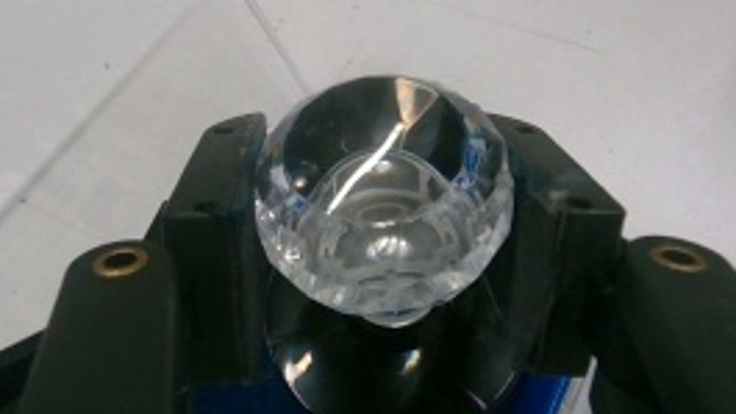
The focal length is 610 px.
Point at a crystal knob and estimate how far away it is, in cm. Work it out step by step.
Position in the image: (384, 184)
Endpoints: (261, 156), (504, 237)
Apparent span = √((504 - 261)² + (237 - 156)²) = 256 px
Physical span ≈ 3.8 cm
Depth = focal length × physical span / apparent span = 610 × 3.8 / 256 = 9.1 cm
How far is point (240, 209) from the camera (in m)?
0.082
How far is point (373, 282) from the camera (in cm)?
8.2
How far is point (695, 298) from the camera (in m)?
0.069
